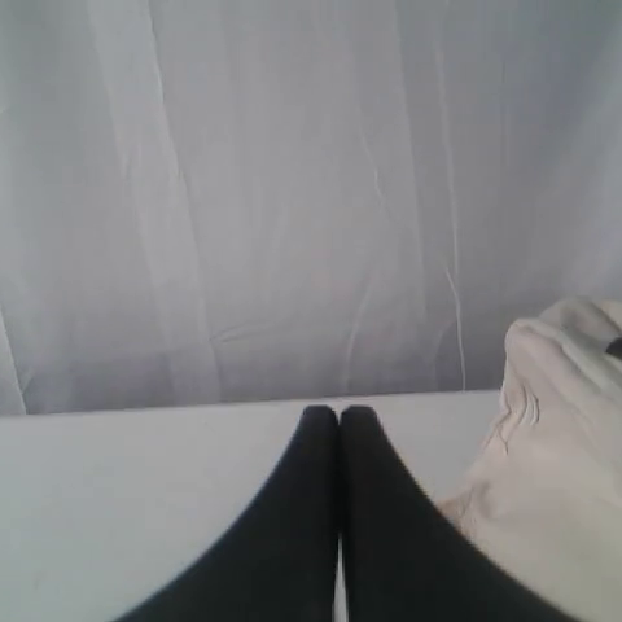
Input: Would the hand remain short of the duffel bag at (604, 442) following a 20 centimetres forward move along its axis?
Output: No
Input: how far left or right do the fingers have to go to be in line with the duffel bag at (604, 442)
Report lengths in centimetres.
Output: right by 12.4
